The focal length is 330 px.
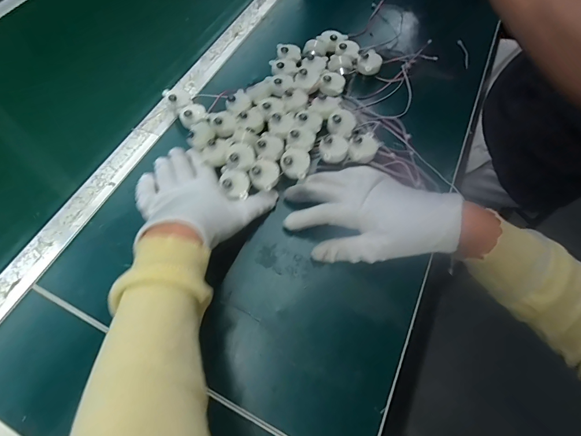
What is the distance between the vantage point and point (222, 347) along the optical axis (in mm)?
291

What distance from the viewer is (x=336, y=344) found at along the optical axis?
30.2cm

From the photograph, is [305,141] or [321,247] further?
[305,141]

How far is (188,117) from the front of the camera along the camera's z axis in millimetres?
393

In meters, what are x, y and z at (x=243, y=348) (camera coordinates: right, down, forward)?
(-0.044, 0.119, 0.295)

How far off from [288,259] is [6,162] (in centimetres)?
76.7

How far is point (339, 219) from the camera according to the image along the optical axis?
324 mm

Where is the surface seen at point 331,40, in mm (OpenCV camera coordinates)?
(55, -246, 461)

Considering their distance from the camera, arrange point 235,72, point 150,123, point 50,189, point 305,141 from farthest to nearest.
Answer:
point 50,189
point 235,72
point 150,123
point 305,141

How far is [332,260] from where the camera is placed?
0.324 m

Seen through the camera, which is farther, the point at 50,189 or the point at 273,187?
the point at 50,189

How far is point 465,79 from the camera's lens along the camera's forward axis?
475 millimetres

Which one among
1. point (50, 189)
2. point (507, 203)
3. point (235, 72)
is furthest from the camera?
point (50, 189)

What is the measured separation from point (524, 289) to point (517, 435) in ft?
1.914

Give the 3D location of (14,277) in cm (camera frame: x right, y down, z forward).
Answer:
(-28.5, 6.2, 31.7)

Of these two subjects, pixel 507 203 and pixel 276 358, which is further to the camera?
pixel 507 203

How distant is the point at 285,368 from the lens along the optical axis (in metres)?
0.294

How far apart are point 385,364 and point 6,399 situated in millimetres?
329

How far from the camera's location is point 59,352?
11.27 inches

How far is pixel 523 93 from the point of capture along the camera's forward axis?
0.638m

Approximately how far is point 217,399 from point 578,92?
460 millimetres

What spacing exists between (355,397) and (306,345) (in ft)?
0.186

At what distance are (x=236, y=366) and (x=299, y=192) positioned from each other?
0.179 meters
